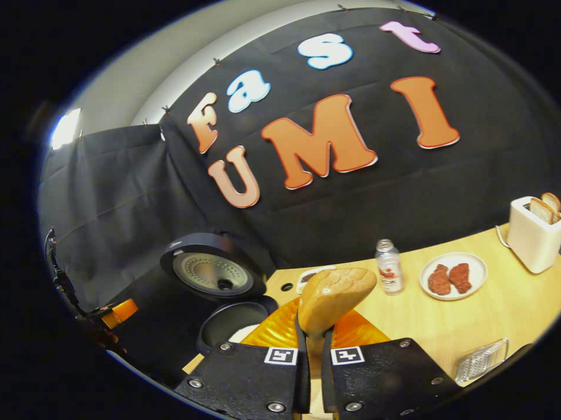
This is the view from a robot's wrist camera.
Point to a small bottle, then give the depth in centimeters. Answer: (390, 266), 37.8 cm
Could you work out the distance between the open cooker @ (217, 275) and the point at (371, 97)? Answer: 74.5 cm
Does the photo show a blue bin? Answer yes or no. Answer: no
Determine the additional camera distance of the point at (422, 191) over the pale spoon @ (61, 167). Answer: not found
